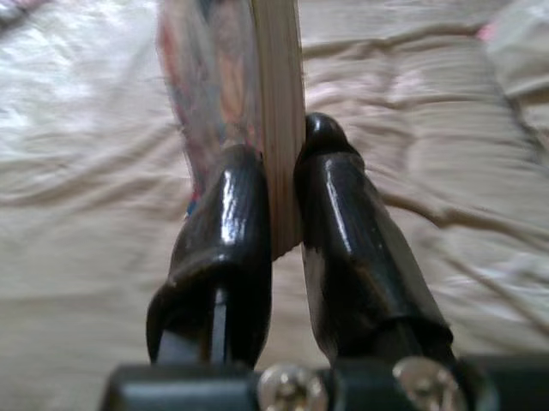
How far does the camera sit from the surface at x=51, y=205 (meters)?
0.415 meters
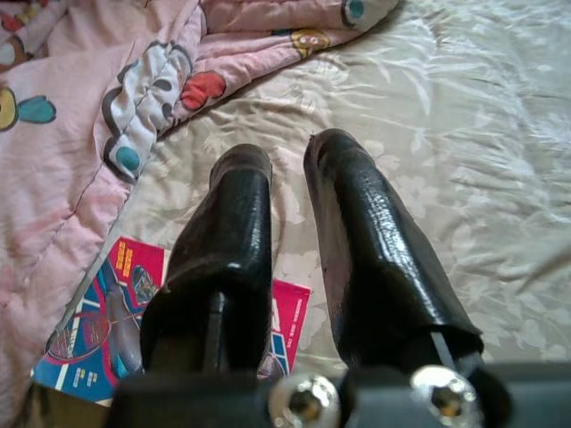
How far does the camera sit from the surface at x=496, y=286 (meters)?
0.379 meters
